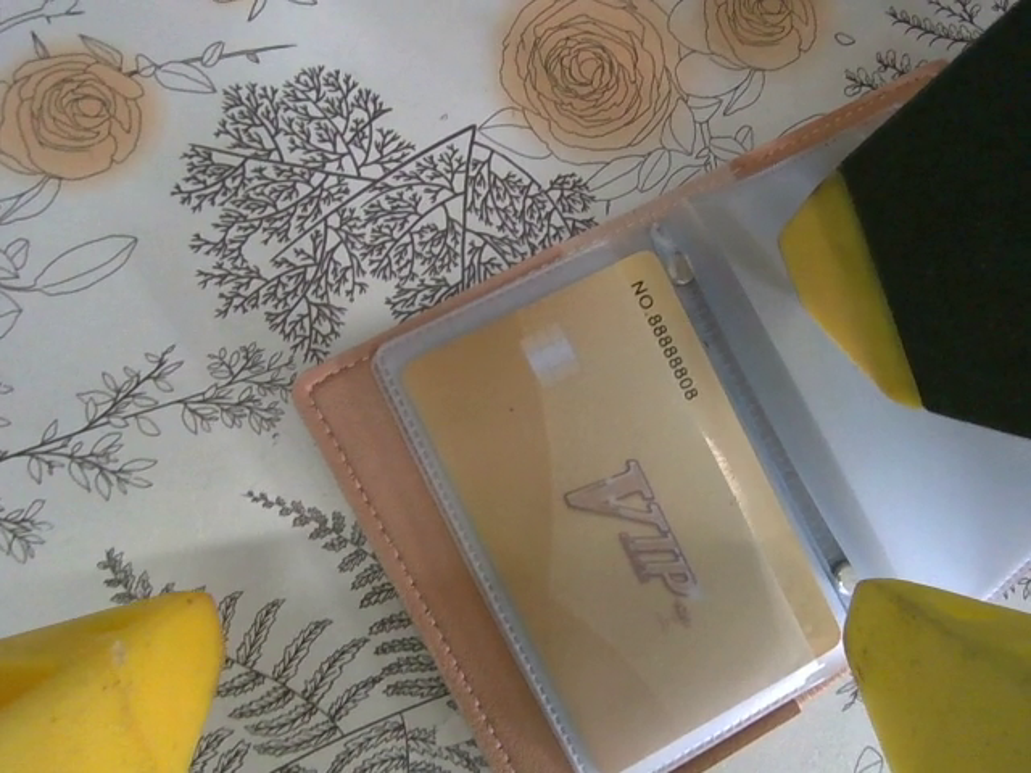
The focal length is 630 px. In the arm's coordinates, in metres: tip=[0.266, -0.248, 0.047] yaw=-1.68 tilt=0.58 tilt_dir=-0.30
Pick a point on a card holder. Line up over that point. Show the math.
Card holder: pixel (347, 471)
Spot straight below the gripper: (515, 585)
Offset right in the image ~ -0.033 m
Offset up in the image ~ 0.022 m
Image right, in the arm's axes = (cos(yaw), sin(yaw)) = (cos(-1.68), sin(-1.68)) = (-0.109, -0.994)
Image up, in the arm's axes = (-sin(yaw), cos(yaw)) = (0.994, -0.109)
Move = offset right * image right + offset up * image up = -0.033 * (-0.109, -0.994) + 0.022 * (0.994, -0.109) = (0.025, 0.030) m
Target = tip + move = (0.266, -0.248) + (0.025, 0.030) = (0.291, -0.218) m
Distance to move = sqrt(0.025**2 + 0.030**2) = 0.039 m
Lined up before the move (within 0.02 m)? 0.039 >= 0.02, so no
